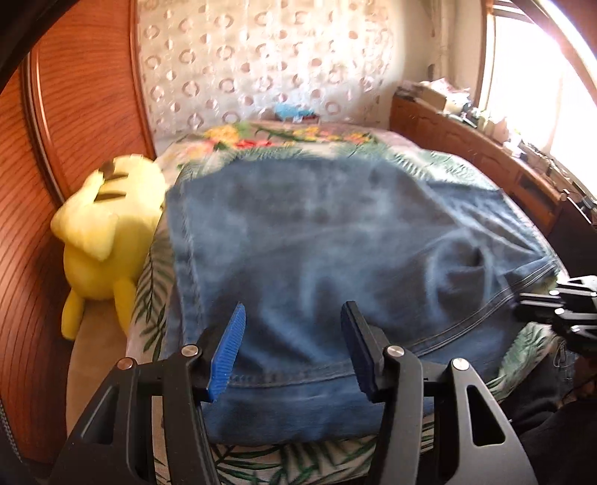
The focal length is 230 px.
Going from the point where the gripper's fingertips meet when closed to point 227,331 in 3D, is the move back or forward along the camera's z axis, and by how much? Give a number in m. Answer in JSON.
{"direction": "back", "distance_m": 0.044}

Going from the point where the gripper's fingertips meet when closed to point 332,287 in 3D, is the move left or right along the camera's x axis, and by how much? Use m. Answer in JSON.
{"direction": "right", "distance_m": 0.026}

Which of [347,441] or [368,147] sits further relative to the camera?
[368,147]

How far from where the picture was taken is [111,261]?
33.5 cm

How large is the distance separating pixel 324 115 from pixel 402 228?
2039 millimetres

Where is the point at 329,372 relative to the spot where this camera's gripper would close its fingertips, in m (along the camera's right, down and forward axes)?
(0.021, 0.034, -0.015)

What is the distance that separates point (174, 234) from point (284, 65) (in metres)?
2.013

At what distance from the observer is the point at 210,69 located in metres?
1.361

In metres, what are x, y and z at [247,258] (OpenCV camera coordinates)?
(-0.032, 0.006, 0.160)

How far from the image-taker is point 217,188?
0.183 metres

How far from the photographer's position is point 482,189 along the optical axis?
1.044 feet

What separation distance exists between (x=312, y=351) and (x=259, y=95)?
2.060m

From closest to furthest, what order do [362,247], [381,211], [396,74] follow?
1. [362,247]
2. [381,211]
3. [396,74]

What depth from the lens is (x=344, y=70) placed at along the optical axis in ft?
4.986

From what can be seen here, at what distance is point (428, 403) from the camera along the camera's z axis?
0.103 meters

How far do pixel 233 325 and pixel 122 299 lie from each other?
386 mm

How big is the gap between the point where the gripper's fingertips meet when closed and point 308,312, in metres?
0.013

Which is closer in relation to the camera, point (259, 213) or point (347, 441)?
point (347, 441)

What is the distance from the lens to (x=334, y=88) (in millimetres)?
1650

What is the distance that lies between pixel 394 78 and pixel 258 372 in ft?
8.089

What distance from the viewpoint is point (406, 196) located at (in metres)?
0.212

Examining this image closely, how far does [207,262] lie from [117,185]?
46.2 centimetres

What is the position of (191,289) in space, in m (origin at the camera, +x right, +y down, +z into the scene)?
(-0.068, 0.026, 0.145)

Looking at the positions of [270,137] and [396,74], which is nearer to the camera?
[270,137]

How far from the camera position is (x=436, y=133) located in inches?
53.91

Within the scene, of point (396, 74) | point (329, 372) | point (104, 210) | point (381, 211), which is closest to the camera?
point (329, 372)

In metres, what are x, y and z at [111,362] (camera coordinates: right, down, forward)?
(-0.345, 0.212, 0.298)
